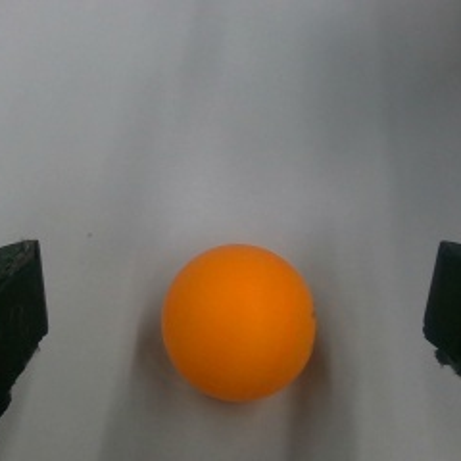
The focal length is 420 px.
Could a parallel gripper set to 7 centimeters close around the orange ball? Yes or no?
Yes.
